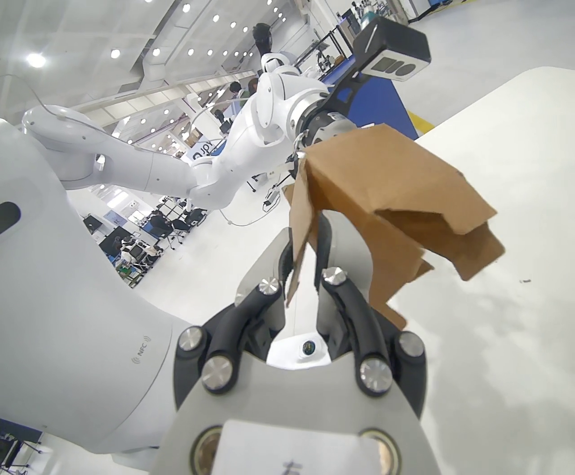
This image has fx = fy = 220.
Q1. How far off is point x=363, y=109 from whoever took this picture?
A1. 1.38 m.

Q2. What's the distance from my viewpoint to point x=503, y=344?
A2. 0.23 m.

Q3. the camera and point x=464, y=78 more than 4 m apart? (Y/N)
A3. N.

Q4. Find the distance between point x=106, y=220 and the camera.
A4. 4.48 m.

Q5. Looking at this photo, what's the depth of point x=140, y=433?
A5. 0.27 m.

Q6. Given point x=138, y=258 and point x=210, y=67, return the one farther from the camera.
A6. Point x=210, y=67.

